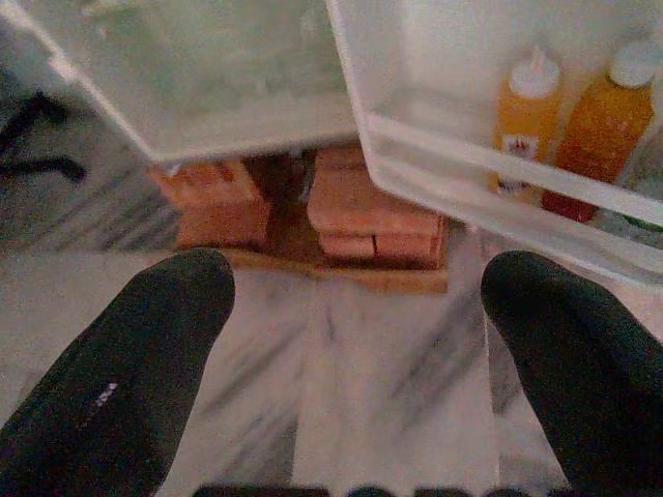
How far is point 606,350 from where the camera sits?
0.065 meters

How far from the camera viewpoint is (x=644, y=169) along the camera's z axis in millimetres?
375

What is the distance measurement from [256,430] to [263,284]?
275mm

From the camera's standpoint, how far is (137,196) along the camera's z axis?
1048 millimetres

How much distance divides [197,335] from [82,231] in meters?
1.129

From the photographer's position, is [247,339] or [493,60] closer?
[493,60]

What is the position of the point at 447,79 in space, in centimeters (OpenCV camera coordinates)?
(11.9, -17.8, 44.2)

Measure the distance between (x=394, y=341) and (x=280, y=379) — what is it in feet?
0.717

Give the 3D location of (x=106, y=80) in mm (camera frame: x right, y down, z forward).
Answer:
(-338, -249, 620)

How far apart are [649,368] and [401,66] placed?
43.9 cm

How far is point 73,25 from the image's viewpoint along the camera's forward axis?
1.865ft

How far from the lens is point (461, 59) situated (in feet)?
1.351

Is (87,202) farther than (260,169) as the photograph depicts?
Yes

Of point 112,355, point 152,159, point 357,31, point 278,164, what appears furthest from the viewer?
point 278,164

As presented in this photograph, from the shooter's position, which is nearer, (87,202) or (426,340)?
(426,340)

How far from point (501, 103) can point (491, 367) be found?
466 mm

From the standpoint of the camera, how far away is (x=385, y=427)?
691 millimetres

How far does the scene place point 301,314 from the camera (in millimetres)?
811

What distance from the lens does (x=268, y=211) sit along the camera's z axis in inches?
33.79

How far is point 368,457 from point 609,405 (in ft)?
2.263

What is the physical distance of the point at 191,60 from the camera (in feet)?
2.195

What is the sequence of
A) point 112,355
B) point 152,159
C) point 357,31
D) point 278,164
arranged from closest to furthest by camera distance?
point 112,355 < point 357,31 < point 152,159 < point 278,164

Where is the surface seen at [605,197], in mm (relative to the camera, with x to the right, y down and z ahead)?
(221, -41, 340)
